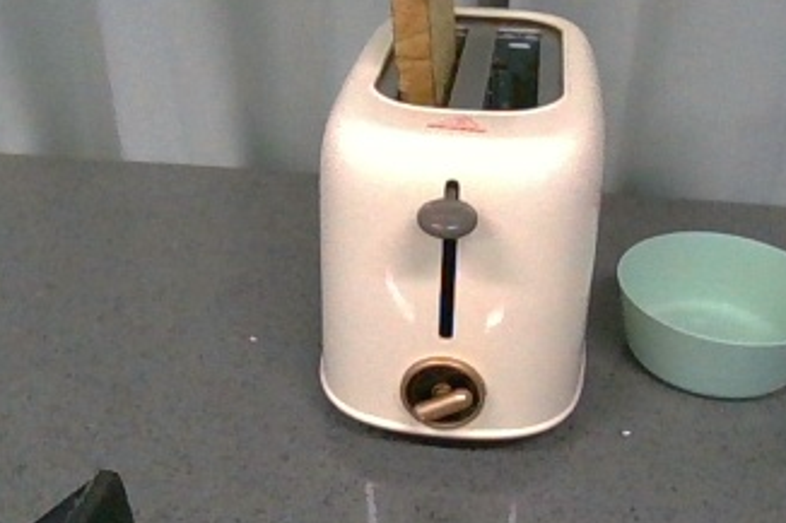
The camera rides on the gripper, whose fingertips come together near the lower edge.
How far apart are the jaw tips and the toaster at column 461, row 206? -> Approx. 29.2 cm.
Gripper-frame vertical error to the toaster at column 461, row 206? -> 8.8 cm down.
